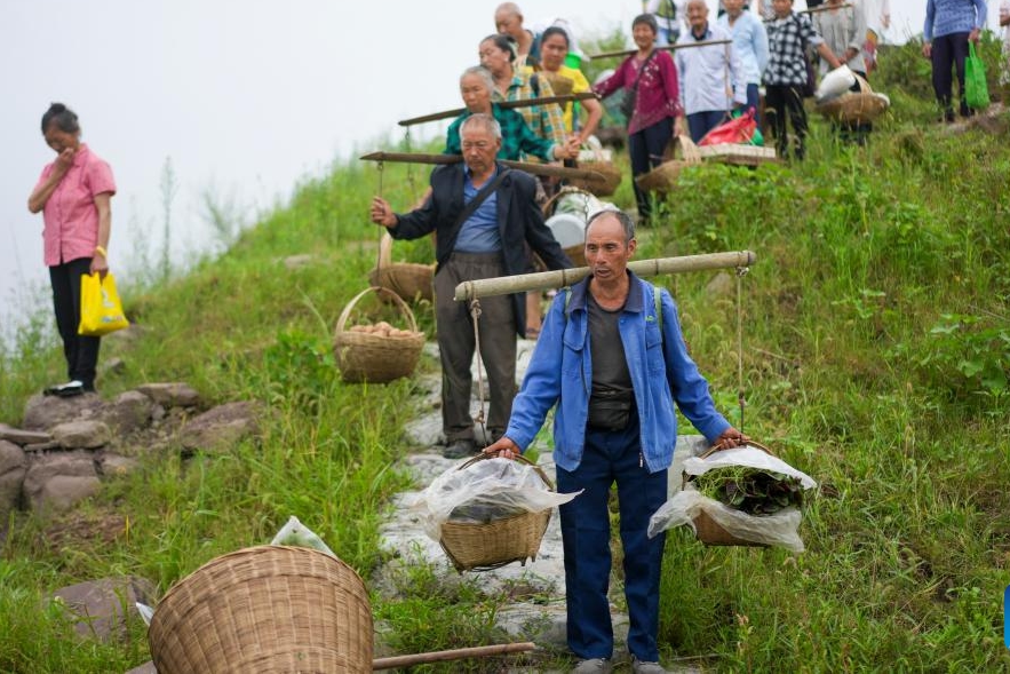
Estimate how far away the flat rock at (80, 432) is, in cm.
782.4
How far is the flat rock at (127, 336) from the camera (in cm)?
1025.0
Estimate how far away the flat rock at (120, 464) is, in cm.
761.7
